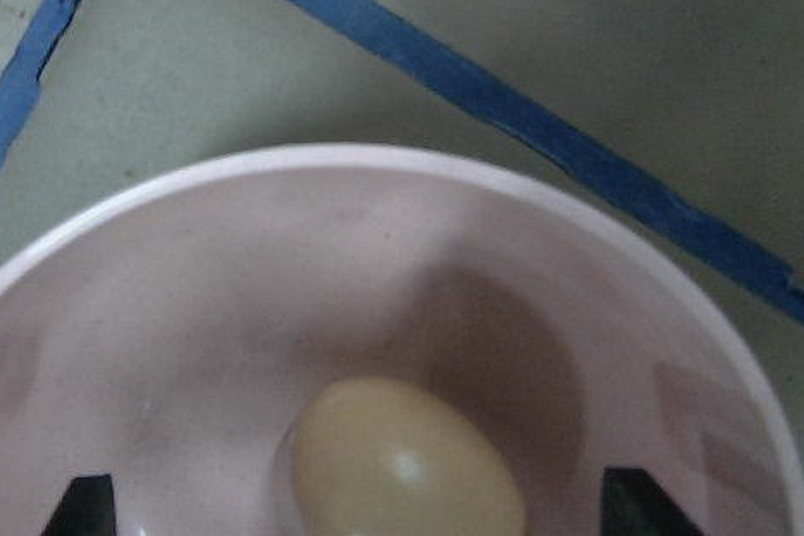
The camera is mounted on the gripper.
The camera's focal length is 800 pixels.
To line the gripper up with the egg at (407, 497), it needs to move 11 mm right.
